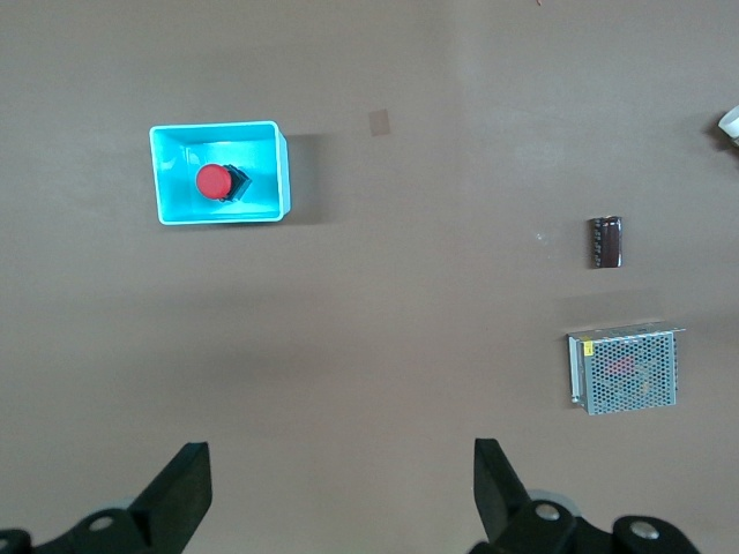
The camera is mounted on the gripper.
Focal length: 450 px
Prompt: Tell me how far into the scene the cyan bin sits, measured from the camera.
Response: Somewhere near 0.570 m.

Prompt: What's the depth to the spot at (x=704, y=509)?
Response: Roughly 0.619 m from the viewpoint.

